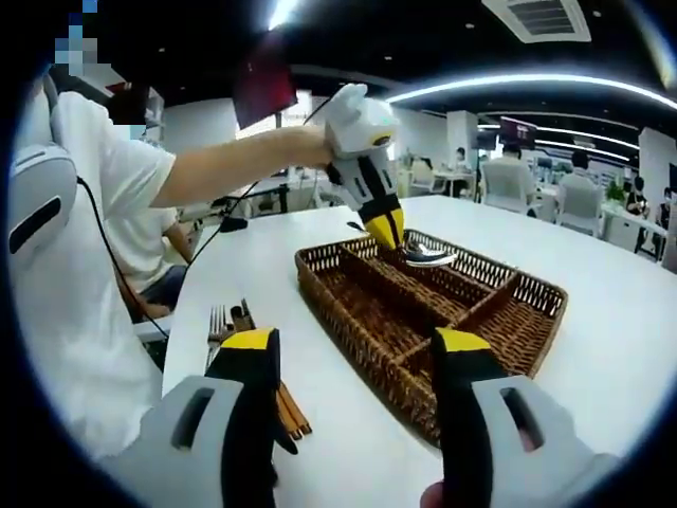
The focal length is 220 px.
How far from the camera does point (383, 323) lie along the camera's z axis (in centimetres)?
25.9

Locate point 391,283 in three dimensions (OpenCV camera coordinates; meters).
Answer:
(0.052, 0.055, 0.276)

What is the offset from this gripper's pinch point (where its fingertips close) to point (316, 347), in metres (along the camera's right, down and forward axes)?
(-0.050, 0.067, 0.102)

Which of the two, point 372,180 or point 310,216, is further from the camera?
point 310,216

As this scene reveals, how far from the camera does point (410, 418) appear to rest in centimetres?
13.5

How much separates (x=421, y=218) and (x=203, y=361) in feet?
2.415

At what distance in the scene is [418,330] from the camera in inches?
9.33

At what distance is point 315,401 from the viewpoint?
0.531 ft

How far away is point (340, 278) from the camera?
1.196 feet

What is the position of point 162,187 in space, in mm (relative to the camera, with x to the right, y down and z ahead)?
(-278, -76, 236)

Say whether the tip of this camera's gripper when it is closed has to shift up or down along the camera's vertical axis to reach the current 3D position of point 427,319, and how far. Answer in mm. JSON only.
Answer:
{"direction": "down", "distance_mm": 32}

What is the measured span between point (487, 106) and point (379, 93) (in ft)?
8.727

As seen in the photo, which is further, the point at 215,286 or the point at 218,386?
the point at 215,286

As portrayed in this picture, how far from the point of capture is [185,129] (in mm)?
2832

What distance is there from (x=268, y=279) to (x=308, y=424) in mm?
277

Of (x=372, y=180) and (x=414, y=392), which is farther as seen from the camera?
(x=372, y=180)

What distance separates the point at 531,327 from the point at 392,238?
231 mm

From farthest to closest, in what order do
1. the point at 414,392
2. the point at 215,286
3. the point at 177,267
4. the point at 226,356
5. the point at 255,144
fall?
the point at 177,267, the point at 215,286, the point at 255,144, the point at 414,392, the point at 226,356

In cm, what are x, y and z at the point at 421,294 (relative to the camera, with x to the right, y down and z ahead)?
(10.3, 8.1, 31.1)

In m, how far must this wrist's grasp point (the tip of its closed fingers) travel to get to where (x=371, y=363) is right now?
0.075

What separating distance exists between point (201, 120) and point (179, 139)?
0.534m

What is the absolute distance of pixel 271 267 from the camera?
0.423 m

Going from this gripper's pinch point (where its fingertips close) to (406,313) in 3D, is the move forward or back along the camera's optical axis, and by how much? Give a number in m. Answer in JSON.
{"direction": "forward", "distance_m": 0.129}

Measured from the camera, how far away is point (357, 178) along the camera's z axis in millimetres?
262

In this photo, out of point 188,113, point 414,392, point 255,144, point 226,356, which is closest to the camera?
point 226,356

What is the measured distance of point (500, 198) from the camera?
173.6 cm

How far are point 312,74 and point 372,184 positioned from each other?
13.960ft
